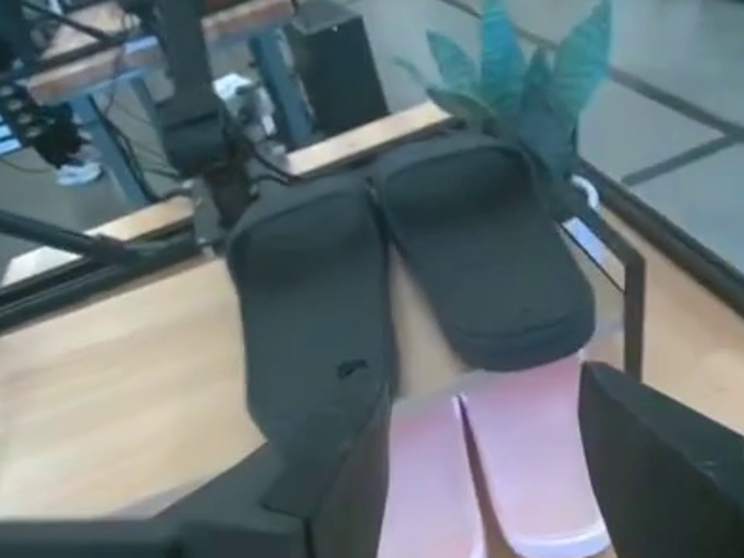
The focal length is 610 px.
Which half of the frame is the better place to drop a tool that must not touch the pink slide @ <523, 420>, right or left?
left

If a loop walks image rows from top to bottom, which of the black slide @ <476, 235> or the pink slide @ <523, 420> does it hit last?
the pink slide

